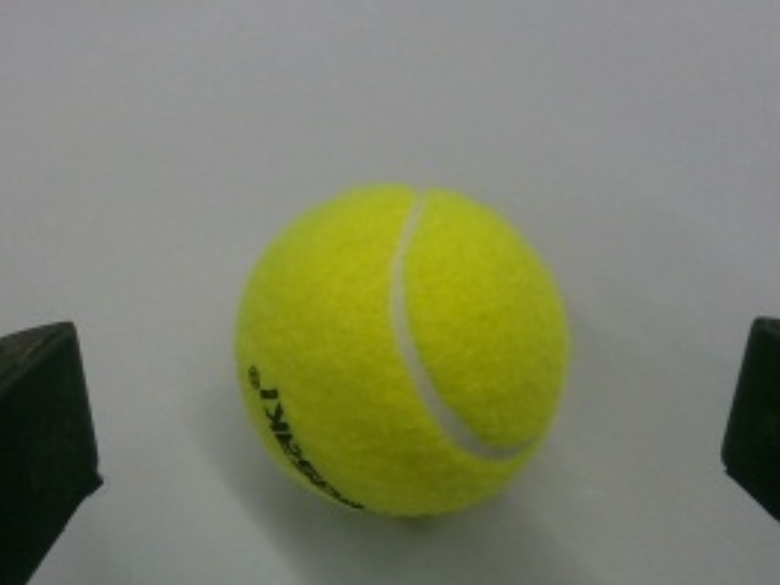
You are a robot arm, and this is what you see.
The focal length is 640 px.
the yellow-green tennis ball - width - 2.4 inches
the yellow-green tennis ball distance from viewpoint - 4.0 inches
